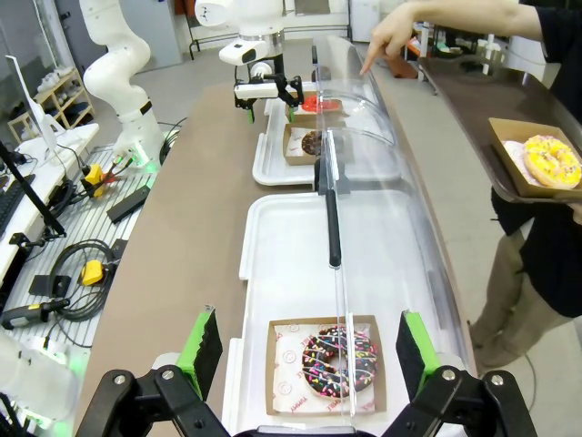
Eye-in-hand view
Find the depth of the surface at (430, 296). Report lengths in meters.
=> roughly 0.45m
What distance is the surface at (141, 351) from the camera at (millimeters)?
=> roughly 448mm
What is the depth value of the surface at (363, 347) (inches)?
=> roughly 15in
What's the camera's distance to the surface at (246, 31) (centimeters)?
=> roughly 54cm
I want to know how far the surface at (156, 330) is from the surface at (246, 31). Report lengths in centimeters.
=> roughly 55cm
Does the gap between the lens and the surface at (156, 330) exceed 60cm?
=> no
